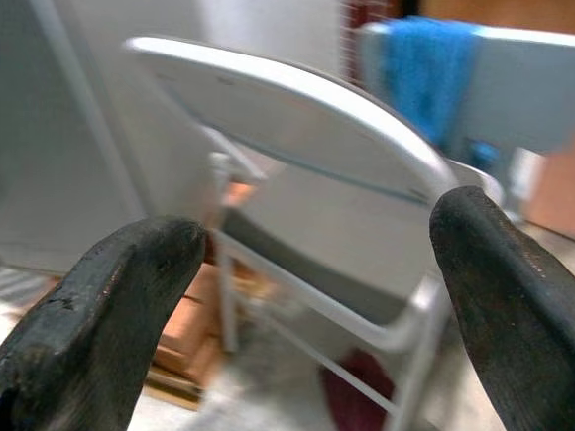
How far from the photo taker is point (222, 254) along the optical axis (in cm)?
71.3

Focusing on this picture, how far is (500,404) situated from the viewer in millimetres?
76

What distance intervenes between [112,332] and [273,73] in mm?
278

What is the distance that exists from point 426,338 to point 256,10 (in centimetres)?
72.6

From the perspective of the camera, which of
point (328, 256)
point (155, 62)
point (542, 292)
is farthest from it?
point (328, 256)

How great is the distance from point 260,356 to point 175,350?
0.231 metres

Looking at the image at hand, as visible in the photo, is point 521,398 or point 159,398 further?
point 159,398

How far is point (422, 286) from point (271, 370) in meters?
0.546

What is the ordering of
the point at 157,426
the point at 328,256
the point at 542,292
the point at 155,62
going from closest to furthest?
the point at 542,292 → the point at 155,62 → the point at 328,256 → the point at 157,426

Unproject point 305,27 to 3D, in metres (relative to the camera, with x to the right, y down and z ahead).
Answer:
(0.038, -0.401, 0.842)

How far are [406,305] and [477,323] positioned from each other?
475 mm

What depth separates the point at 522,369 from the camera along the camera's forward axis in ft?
0.224

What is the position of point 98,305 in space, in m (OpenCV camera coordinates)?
(-0.029, 0.014, 0.061)

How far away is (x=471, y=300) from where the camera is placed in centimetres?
8.4

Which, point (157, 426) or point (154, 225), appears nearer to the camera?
point (154, 225)

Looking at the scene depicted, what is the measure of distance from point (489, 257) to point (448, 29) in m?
0.639

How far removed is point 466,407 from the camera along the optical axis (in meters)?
0.828

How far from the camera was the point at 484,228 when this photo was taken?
80 millimetres

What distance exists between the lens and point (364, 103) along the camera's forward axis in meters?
0.277

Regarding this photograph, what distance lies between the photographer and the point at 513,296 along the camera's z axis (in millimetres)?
69

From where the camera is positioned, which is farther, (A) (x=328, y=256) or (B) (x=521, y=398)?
(A) (x=328, y=256)

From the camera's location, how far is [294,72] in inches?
11.85

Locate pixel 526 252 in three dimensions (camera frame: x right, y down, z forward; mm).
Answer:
(42, 6, 71)
